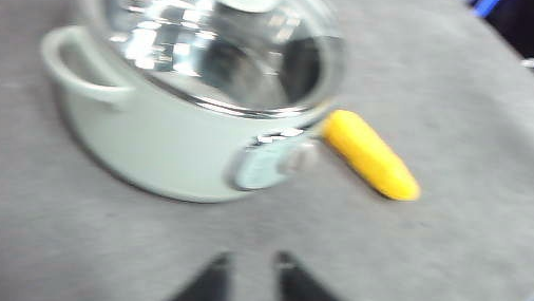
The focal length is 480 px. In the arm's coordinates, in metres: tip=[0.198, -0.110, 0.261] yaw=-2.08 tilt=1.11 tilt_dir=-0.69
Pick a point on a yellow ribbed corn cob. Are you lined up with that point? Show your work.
Yellow ribbed corn cob: at (349, 135)
Going straight down, the gripper lands: below the image
Error right in the image ~ 0.195 m
Error up in the image ~ 0.323 m
Image right, in the arm's axes = (cos(yaw), sin(yaw)) = (cos(-2.08), sin(-2.08)) = (-0.487, -0.873)
Image up, in the arm's axes = (-sin(yaw), cos(yaw)) = (0.873, -0.487)
Move = error right * image right + error up * image up = 0.195 * (-0.487, -0.873) + 0.323 * (0.873, -0.487) = (0.187, -0.328) m
Target = tip + move = (0.198, -0.110) + (0.187, -0.328) = (0.385, -0.438) m
Length of the move = sqrt(0.187**2 + (-0.328)**2) = 0.378 m
Lined up (within 0.02 m)? 0.378 >= 0.02, so no
